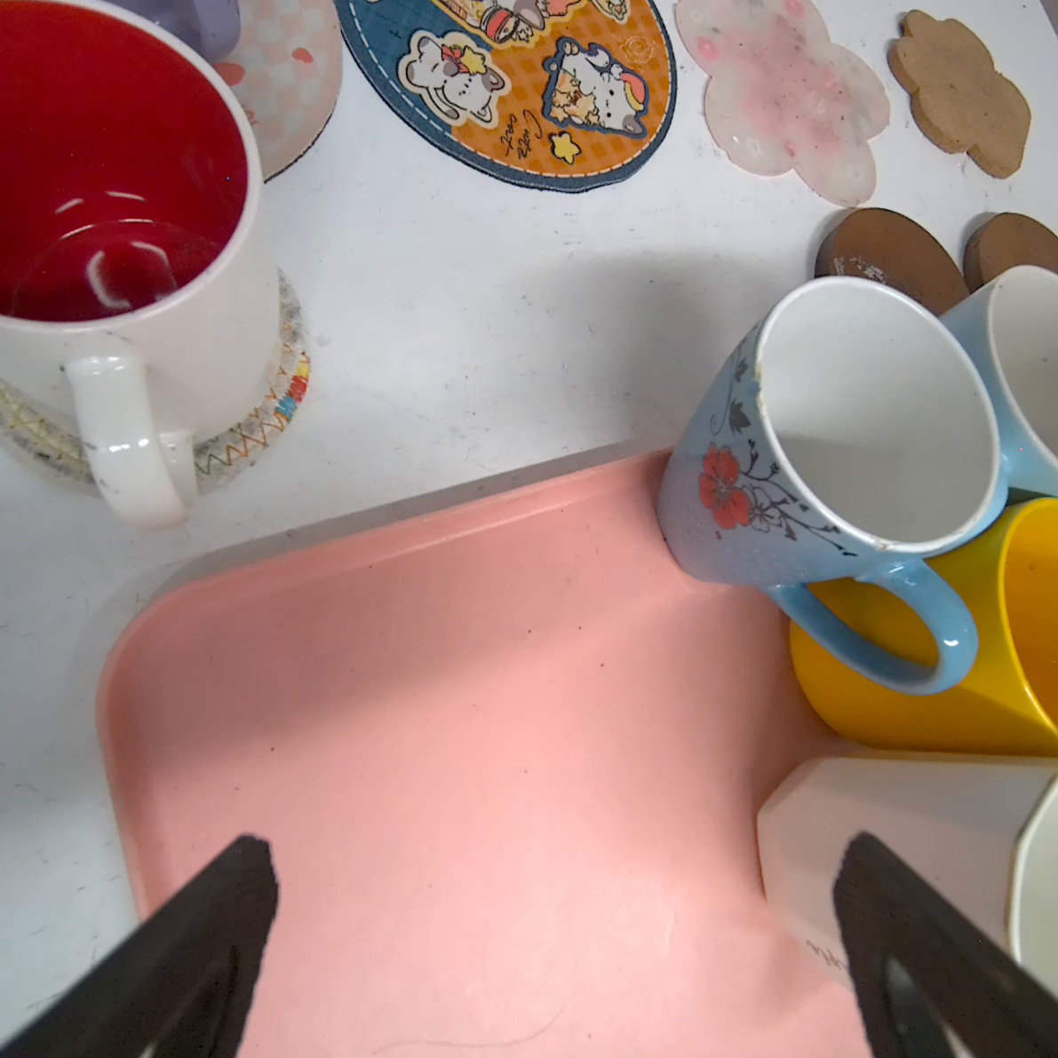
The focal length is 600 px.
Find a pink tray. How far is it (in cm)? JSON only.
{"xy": [510, 723], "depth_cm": 22.3}
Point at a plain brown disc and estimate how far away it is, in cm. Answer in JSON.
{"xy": [883, 250], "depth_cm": 34.4}
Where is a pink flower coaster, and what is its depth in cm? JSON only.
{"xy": [794, 101], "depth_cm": 36.2}
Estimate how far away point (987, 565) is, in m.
0.19
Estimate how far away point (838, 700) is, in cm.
24.9
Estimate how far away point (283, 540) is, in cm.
21.4
